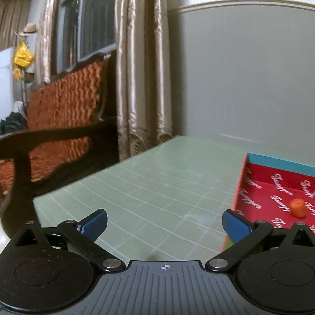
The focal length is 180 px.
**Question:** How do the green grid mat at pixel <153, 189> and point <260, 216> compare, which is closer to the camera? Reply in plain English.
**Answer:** Point <260, 216> is nearer.

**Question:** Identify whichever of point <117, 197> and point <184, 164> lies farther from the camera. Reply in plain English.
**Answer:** Point <184, 164> is farther.

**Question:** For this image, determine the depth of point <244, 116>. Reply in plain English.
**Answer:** Its depth is about 56.7 centimeters.

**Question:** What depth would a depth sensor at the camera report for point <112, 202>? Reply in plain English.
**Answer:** I'd say 29.0 centimeters.

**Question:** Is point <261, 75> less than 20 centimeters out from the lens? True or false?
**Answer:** False.

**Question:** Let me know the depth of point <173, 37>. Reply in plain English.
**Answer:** 63.3 centimeters from the camera.

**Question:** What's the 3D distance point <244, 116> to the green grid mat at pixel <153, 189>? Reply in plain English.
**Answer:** Just about 43.8 centimeters.

